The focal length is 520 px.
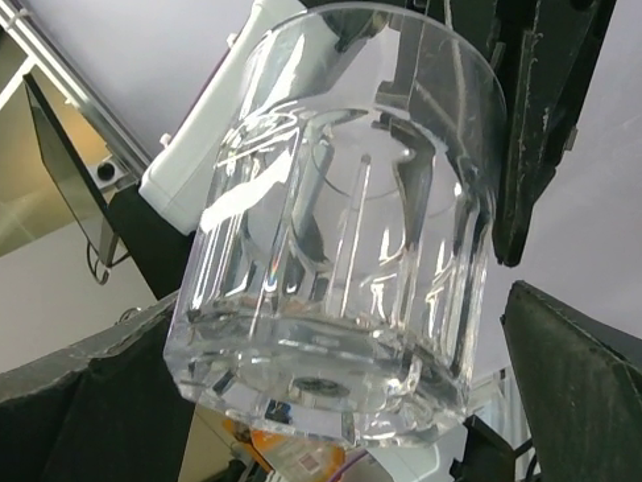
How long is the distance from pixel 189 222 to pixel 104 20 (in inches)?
19.01

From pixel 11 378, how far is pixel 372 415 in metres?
0.067

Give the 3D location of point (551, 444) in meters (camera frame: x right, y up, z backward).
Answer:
(0.050, -0.044, -0.108)

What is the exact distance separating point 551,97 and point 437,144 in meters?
0.047

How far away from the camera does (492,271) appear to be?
2.207 ft

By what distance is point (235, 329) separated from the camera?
0.097m

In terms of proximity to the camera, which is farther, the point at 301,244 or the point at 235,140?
the point at 235,140

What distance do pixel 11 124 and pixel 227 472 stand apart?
227.8 centimetres

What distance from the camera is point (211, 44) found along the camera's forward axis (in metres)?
0.668

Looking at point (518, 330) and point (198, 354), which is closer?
point (198, 354)

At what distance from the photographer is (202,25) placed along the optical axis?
0.661 metres

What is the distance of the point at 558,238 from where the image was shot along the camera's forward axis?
0.624 meters

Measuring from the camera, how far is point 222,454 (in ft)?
10.526

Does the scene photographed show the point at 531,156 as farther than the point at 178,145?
No

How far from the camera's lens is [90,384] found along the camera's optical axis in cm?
8.4

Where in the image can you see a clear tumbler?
[344,233]

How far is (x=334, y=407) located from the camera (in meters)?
0.112

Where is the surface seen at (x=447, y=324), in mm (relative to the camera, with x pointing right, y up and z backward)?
(25, -17, -103)
